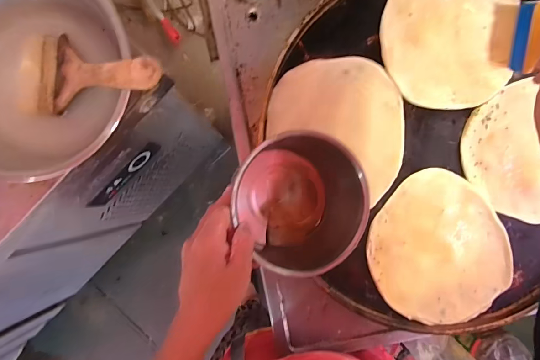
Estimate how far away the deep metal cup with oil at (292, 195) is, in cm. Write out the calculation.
Opposite edges: (299, 130), (299, 276)
Real size ≈ 18.0 cm
Size in the image = 276 - 130 = 146 px
Focal length ≈ 340 px
Distance = focal length × real size / size in the image = 340 × 18.0 / 146 = 41.9 cm
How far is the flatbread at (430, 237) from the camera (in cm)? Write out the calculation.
Opposite edges: (439, 168), (439, 324)
Real size ≈ 25.2 cm
Size in the image = 324 - 168 = 156 px
Distance = focal length × real size / size in the image = 340 × 25.2 / 156 = 54.9 cm
